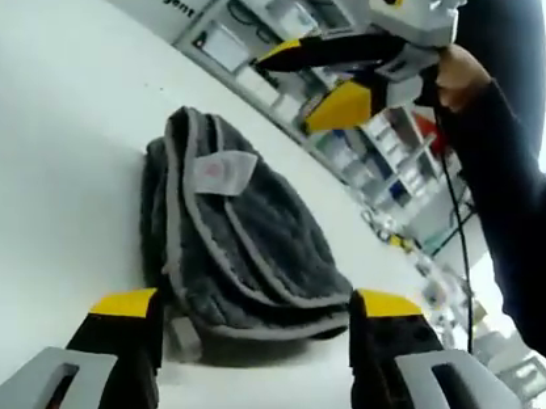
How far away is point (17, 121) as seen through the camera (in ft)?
0.41

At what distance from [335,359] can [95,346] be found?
0.728 feet

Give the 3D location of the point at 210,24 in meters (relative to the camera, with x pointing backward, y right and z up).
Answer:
(-1.992, -0.521, 1.543)

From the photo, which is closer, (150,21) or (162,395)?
(162,395)

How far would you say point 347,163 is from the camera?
3.24 metres

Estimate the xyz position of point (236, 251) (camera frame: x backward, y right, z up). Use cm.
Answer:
(-15.5, -2.0, -2.6)

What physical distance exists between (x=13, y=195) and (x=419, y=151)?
156.38 inches

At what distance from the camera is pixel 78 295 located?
0.341ft

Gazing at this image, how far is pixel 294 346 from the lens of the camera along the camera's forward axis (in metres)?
0.20

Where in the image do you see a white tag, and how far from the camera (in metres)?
[221,168], 0.173 metres

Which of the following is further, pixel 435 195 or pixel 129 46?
pixel 435 195

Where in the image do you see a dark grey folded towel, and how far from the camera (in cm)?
[240,249], 15.8 cm

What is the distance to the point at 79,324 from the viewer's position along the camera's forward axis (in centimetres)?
9.5

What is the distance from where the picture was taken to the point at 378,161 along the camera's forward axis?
4.06 m

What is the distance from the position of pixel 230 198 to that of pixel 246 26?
8.867 ft

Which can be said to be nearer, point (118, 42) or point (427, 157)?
point (118, 42)

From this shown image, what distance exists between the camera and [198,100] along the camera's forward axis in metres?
0.55

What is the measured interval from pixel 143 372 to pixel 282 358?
0.465ft

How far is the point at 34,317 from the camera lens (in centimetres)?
7.7
